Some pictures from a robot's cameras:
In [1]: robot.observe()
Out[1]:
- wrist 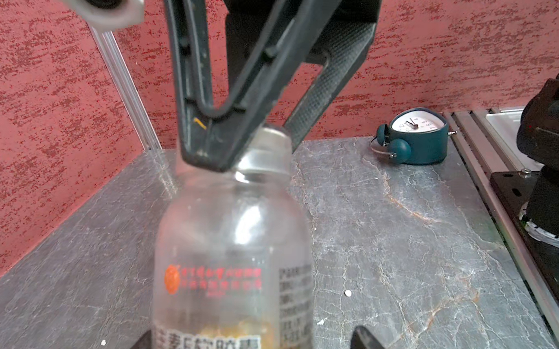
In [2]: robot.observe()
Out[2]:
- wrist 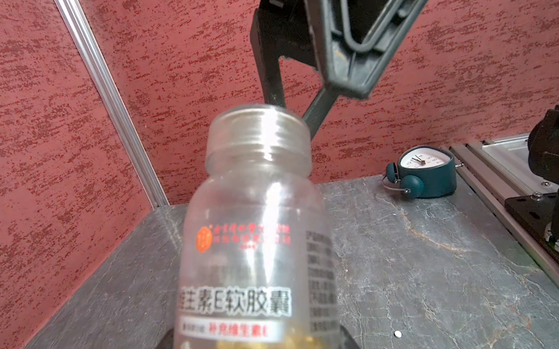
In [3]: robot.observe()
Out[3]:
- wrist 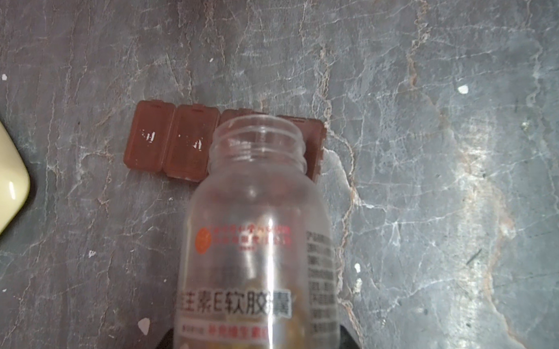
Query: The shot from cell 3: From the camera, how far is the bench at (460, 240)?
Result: 13.8cm
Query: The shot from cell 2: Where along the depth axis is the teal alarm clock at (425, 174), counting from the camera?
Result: 46.7cm
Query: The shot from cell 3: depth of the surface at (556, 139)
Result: 14.0cm
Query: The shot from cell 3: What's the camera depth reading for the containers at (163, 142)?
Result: 15.3cm
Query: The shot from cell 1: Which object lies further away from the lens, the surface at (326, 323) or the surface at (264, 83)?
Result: the surface at (326, 323)
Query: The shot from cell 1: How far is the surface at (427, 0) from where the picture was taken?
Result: 50.2cm
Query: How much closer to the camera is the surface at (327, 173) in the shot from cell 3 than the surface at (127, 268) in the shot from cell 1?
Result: 22.5cm
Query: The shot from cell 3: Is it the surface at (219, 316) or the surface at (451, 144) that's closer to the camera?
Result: the surface at (219, 316)
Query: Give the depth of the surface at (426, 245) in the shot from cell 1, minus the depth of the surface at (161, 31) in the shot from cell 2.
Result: -26.7cm
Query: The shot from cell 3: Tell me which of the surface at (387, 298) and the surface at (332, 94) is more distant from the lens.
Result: the surface at (332, 94)
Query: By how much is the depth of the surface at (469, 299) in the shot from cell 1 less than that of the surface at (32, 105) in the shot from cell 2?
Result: 20.8cm
